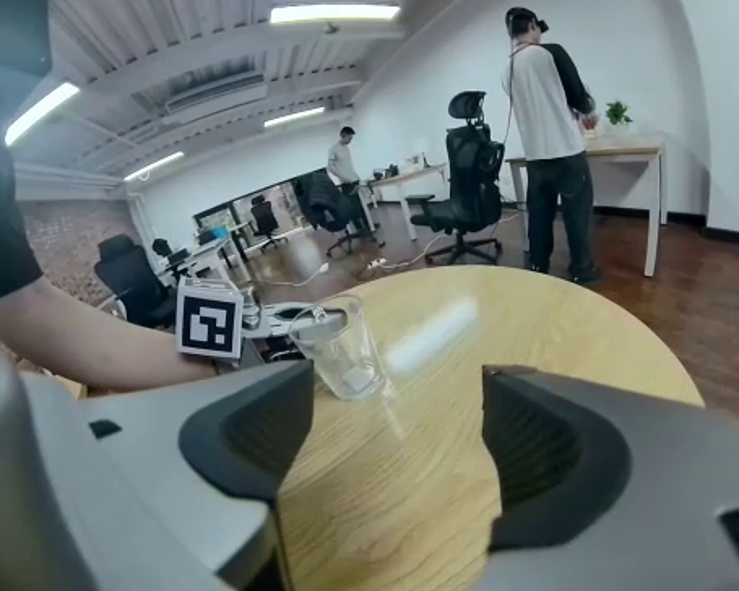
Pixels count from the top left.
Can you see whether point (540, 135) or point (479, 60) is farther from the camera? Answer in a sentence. It would be point (479, 60).
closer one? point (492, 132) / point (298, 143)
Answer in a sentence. That would be point (492, 132).
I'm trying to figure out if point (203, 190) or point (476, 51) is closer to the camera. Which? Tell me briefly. Going with point (476, 51).
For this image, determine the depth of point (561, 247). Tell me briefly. Depth: 1.52 metres.
